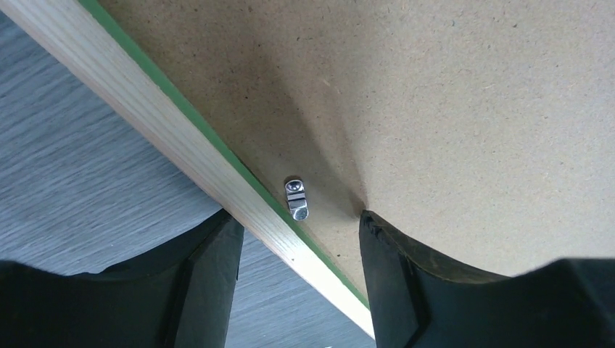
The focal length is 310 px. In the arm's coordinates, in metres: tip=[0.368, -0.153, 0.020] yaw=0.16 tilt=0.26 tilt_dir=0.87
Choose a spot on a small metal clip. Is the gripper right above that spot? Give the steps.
Small metal clip: at (295, 193)
Going straight down, the gripper lands at: (300, 213)
Error right in the image: about -0.003 m
Error up in the image: about 0.014 m
Image right, in the arm's axes = (cos(yaw), sin(yaw)) = (cos(0.16), sin(0.16)) = (0.987, 0.159)
Image up, in the arm's axes = (-sin(yaw), cos(yaw)) = (-0.159, 0.987)
Move = error right * image right + error up * image up = -0.003 * (0.987, 0.159) + 0.014 * (-0.159, 0.987) = (-0.005, 0.013) m
New position = tip + move = (0.368, -0.153) + (-0.005, 0.013) = (0.363, -0.140) m
Distance to move = sqrt((-0.005)^2 + 0.013^2) = 0.014 m
Lined up (within 0.02 m)? 0.014 < 0.02, so yes
